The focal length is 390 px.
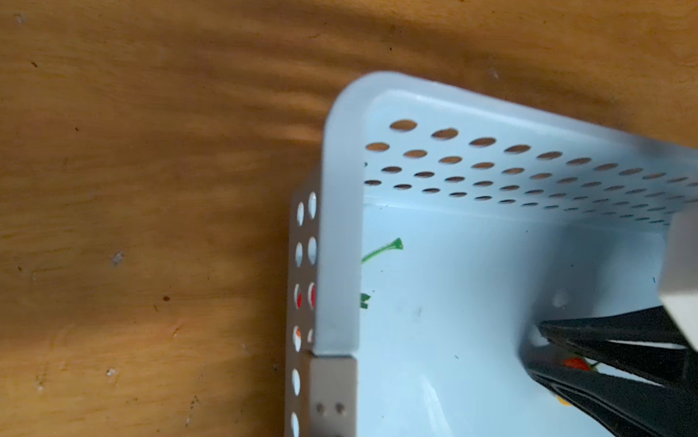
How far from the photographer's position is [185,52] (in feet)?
0.57

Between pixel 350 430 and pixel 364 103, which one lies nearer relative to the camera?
pixel 350 430

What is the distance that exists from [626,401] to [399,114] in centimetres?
15.6

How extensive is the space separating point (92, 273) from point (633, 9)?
0.40m

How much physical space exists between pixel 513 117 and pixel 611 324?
0.12 m

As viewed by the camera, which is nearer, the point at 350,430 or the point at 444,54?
the point at 350,430

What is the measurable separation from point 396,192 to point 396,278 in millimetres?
39

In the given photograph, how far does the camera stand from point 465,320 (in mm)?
199

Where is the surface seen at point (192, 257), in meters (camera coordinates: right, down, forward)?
(-0.067, 0.016, 0.160)

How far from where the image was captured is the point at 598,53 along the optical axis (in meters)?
0.30

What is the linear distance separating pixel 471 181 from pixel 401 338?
7.4cm

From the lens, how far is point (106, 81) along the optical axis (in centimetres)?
15.8

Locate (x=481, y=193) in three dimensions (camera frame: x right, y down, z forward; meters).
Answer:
(0.058, -0.010, 0.180)

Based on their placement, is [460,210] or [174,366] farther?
[460,210]

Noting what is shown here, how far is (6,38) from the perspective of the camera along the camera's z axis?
145 mm

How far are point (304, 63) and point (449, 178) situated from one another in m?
0.09

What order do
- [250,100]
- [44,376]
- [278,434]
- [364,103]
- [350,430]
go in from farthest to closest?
1. [250,100]
2. [278,434]
3. [44,376]
4. [364,103]
5. [350,430]

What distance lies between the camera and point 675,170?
0.16m

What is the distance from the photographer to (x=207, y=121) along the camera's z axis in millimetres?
173

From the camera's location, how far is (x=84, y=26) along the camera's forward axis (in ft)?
0.52

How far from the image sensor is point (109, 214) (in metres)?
0.15

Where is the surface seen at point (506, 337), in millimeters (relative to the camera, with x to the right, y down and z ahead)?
(81, 59, 207)

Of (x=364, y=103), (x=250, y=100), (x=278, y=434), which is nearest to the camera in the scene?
(x=364, y=103)
